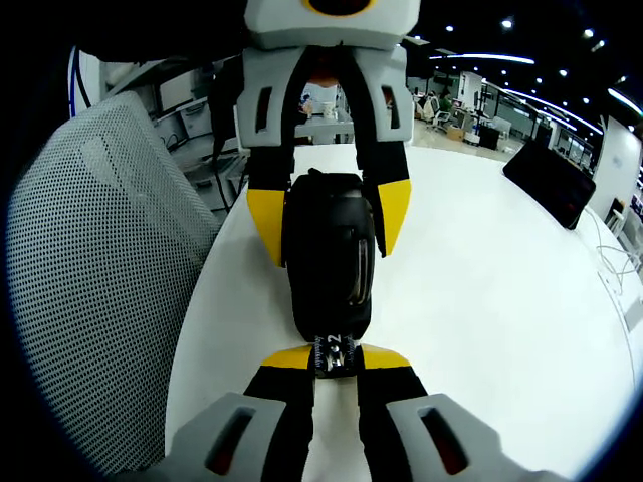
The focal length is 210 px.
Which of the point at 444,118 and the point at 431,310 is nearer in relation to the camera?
the point at 431,310

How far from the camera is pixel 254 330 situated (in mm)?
134

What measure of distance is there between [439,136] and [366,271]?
4418mm

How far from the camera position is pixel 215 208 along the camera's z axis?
1.248 meters

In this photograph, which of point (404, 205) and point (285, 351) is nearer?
point (285, 351)

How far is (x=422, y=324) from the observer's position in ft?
0.438

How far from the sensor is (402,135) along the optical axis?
10.3 centimetres

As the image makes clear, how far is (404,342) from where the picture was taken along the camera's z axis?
0.410 feet

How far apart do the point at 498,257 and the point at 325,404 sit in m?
0.214

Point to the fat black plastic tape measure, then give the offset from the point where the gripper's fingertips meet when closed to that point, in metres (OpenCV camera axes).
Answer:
(328, 241), offset (-0.005, -0.064, -0.028)

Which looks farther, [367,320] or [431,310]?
[431,310]

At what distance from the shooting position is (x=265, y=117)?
0.312ft

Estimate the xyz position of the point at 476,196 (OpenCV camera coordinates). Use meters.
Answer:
(0.229, -0.079, 0.271)

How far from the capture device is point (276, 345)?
4.98 inches

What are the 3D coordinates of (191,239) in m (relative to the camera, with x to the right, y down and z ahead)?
(-0.143, -0.008, 0.187)

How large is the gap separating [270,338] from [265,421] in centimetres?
8.8

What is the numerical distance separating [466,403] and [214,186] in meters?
1.384

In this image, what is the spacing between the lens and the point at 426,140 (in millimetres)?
2969
